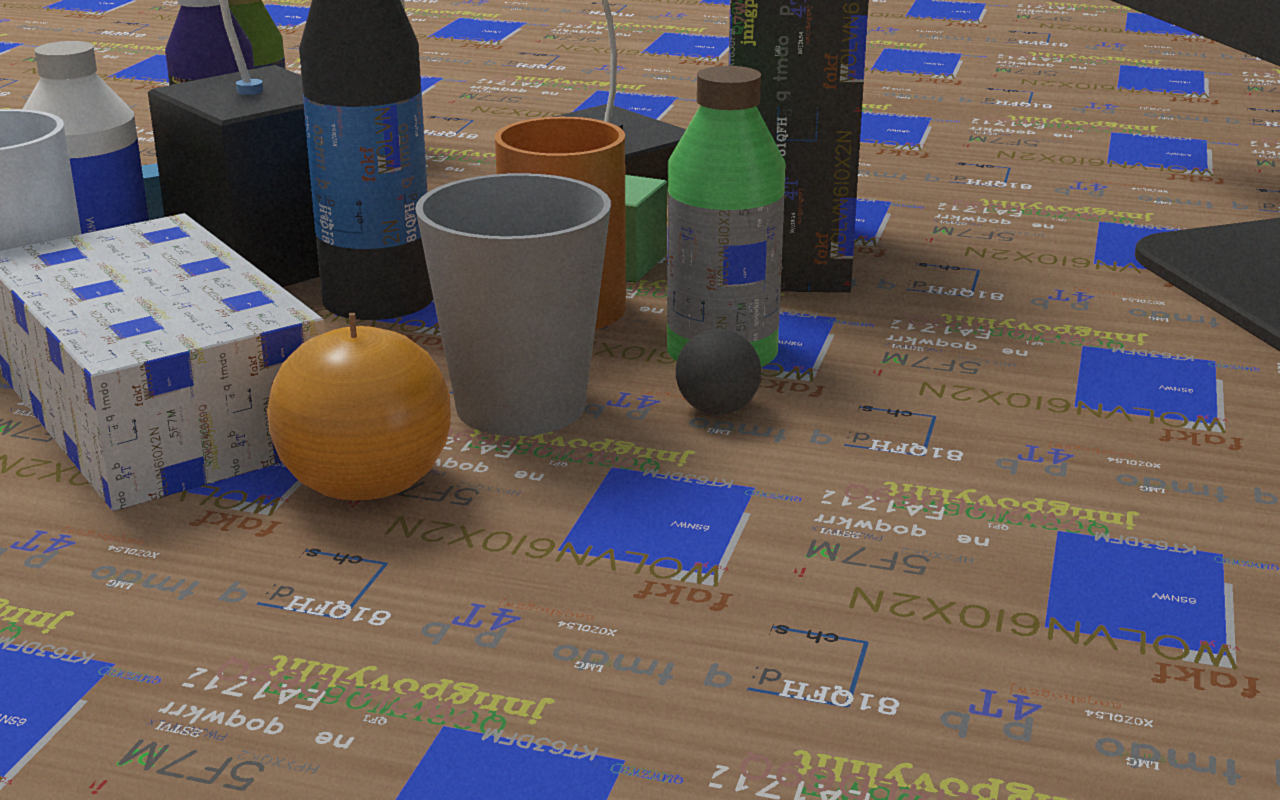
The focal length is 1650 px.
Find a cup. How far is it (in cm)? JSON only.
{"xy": [516, 295], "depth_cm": 70.9}
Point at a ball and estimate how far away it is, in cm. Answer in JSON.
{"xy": [718, 371], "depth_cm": 74.4}
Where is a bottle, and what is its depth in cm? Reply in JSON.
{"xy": [725, 217], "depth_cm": 77.5}
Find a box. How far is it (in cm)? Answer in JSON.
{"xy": [148, 354], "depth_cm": 67.8}
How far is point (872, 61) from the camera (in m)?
1.34
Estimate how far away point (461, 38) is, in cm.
141.0
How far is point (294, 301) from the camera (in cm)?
72.8
